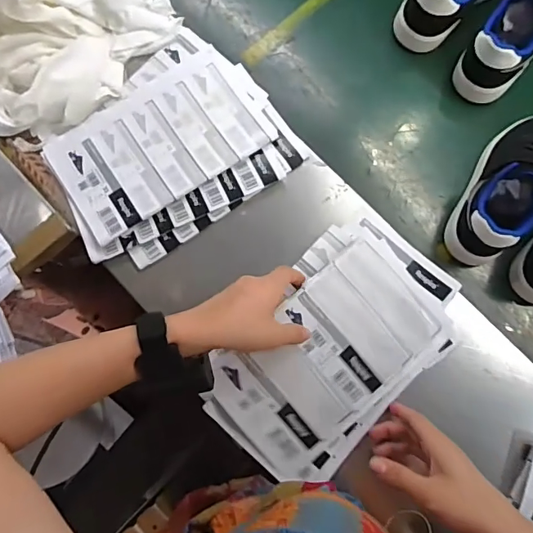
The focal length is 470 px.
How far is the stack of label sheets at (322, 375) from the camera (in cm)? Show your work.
Edge pixels: (424, 267), (249, 455)
Physical size ≈ 27.2 cm
Apparent size = sqrt((424 - 249)^2 + (455 - 267)^2) = 257 px
Distance = focal length * physical size / apparent size = 470 * 27.2 / 257 = 49.7 cm
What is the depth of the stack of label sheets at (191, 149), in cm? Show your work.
Edge pixels: (75, 221), (266, 93)
Physical size ≈ 26.6 cm
Apparent size = sqrt((266 - 75)^2 + (221 - 93)^2) = 230 px
Distance = focal length * physical size / apparent size = 470 * 26.6 / 230 = 54.4 cm
